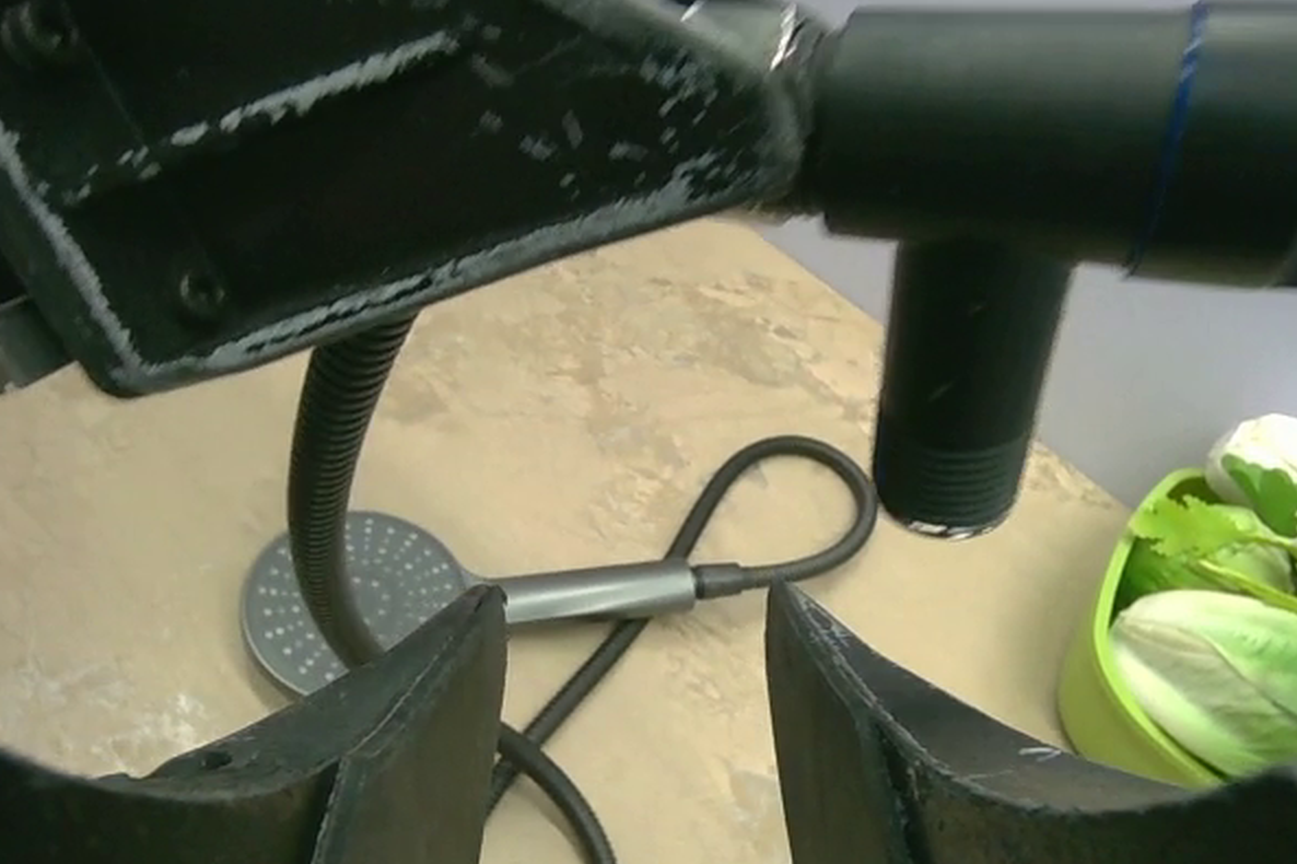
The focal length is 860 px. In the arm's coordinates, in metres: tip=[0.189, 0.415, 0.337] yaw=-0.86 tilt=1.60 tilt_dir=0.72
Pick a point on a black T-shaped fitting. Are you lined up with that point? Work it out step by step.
Black T-shaped fitting: pixel (1018, 114)
Going straight down, the gripper lands at: (632, 602)
Error right in the image: about 0.017 m
Error up in the image: about -0.007 m (measured parallel to the ground, though from here the point appears above the landing spot)
Image right, in the arm's axes = (cos(yaw), sin(yaw)) = (cos(-0.86), sin(-0.86)) = (0.652, -0.758)
Image up, in the arm's axes = (-sin(yaw), cos(yaw)) = (0.758, 0.652)
Move = error right * image right + error up * image up = 0.017 * (0.652, -0.758) + (-0.007) * (0.758, 0.652) = (0.006, -0.017) m
Goal = tip + move = (0.189, 0.415) + (0.006, -0.017) = (0.195, 0.398) m
Distance to move = sqrt(0.006^2 + (-0.017)^2) = 0.018 m
Lined up (within 0.02 m)? 0.018 < 0.02, so yes
